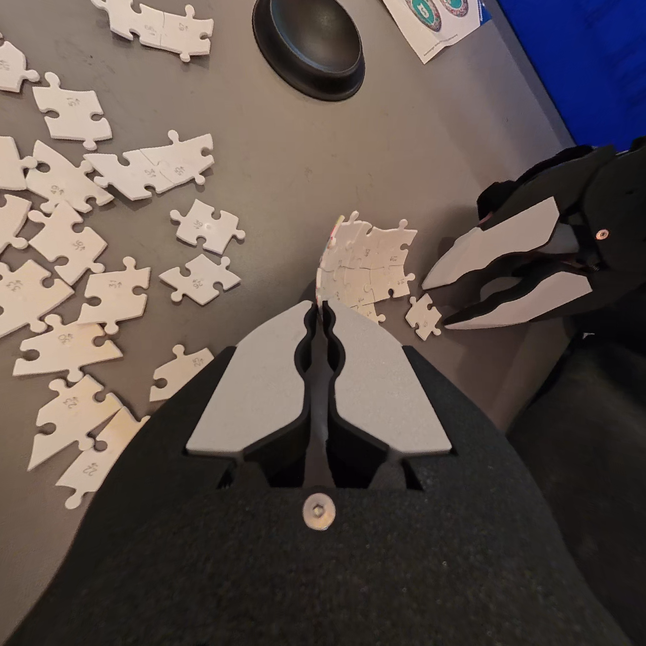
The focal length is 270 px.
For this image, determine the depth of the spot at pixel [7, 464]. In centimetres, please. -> 12 centimetres
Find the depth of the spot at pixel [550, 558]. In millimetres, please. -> 47 millimetres
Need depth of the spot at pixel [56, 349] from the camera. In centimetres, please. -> 13 centimetres
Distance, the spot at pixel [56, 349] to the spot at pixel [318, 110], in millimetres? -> 227 millimetres
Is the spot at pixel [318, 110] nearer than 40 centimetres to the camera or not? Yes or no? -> yes
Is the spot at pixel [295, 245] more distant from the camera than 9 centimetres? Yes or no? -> yes
